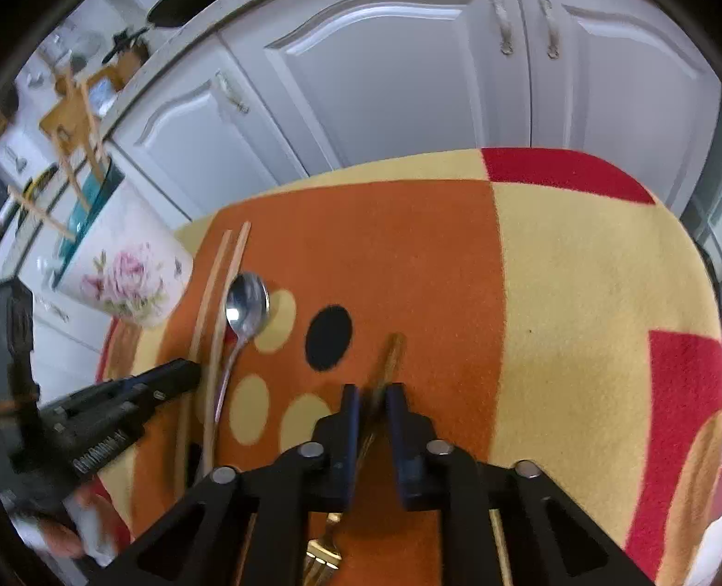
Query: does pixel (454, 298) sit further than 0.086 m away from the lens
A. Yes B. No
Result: A
